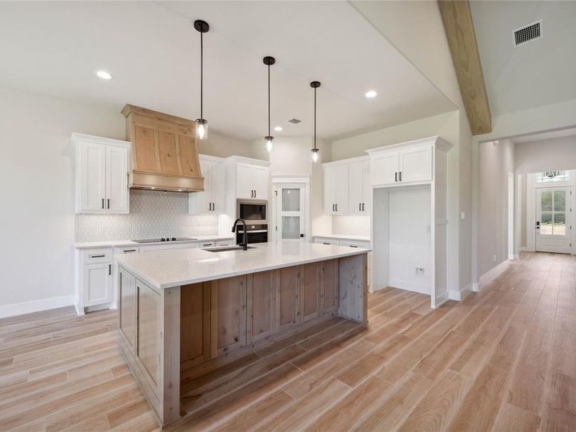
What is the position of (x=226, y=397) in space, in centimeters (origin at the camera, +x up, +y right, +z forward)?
(-133, -45, 202)

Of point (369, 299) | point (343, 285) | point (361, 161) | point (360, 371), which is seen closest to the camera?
point (360, 371)

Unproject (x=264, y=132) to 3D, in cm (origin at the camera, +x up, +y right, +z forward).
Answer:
(164, -46, 544)

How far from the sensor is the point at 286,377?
2.27 m

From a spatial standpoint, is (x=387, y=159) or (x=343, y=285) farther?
(x=387, y=159)

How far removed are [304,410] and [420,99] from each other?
4.02 meters

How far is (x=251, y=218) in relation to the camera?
211 inches

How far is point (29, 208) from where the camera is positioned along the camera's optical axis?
3752mm

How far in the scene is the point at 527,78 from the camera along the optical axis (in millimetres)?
3934

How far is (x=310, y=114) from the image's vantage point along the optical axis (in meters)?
4.56

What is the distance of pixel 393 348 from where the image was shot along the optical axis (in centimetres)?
277

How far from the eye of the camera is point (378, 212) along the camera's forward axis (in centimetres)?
478

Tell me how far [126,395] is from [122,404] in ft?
0.32

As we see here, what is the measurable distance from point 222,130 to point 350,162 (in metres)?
2.57

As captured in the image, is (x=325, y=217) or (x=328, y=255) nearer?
(x=328, y=255)

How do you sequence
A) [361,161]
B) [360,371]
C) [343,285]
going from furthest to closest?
[361,161]
[343,285]
[360,371]

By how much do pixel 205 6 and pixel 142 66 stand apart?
1.30 metres

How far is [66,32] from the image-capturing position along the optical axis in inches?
99.4

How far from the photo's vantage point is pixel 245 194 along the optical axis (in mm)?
5199

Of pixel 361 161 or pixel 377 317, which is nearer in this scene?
pixel 377 317

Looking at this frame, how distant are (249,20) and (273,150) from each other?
11.2ft

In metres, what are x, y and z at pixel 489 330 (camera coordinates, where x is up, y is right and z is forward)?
(-1.33, 2.32, 3.18)

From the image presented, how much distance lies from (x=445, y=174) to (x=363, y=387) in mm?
3488
